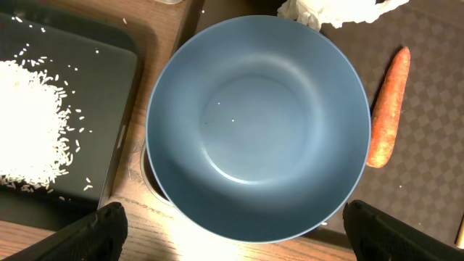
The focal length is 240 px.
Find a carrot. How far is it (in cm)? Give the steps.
Location: (387, 109)
Edges: (376, 167), (398, 52)
Size in the image = √((398 - 376)² + (167 - 52)²) = 117 px
Real size ≈ 12.8 cm
Distance = focal length × real size / size in the image = 240 × 12.8 / 117 = 26.3 cm
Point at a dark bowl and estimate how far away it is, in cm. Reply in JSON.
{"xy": [258, 117], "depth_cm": 25.2}
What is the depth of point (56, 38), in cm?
23.0
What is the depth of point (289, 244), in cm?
26.7
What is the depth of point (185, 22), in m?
0.24
